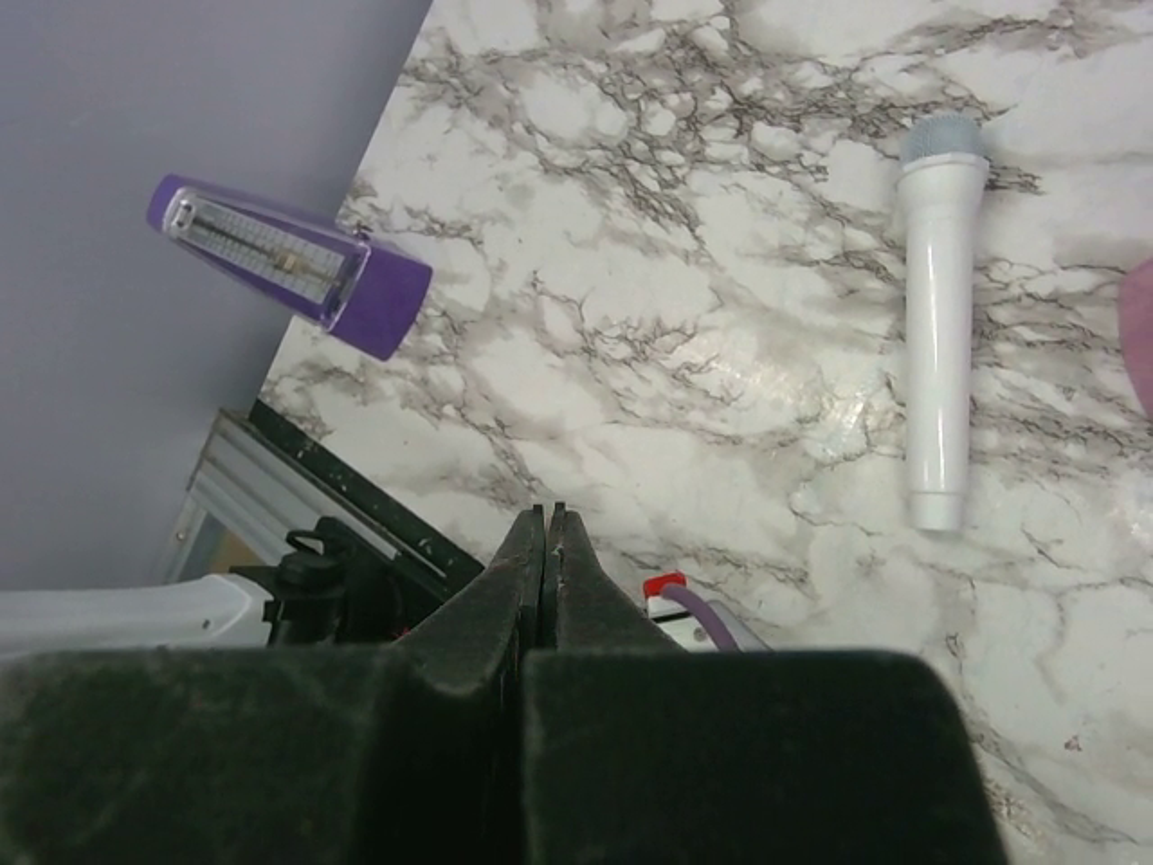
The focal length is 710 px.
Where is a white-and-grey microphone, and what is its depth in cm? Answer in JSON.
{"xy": [941, 325], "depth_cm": 38.6}
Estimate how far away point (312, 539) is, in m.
0.62
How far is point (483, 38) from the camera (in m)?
0.62
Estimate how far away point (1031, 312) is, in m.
0.40
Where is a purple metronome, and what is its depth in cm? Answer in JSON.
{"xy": [290, 262], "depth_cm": 53.0}
